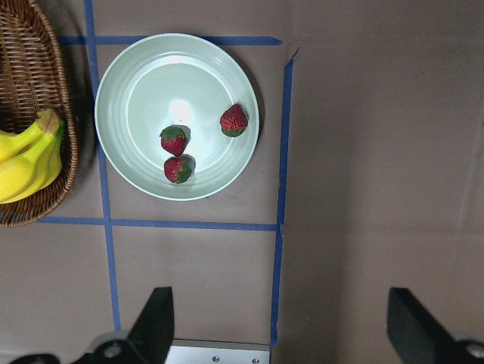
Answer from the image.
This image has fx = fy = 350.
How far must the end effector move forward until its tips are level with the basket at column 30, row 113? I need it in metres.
0.297
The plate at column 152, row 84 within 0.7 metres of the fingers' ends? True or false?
True.
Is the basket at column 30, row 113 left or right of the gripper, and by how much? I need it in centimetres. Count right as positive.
-28.6
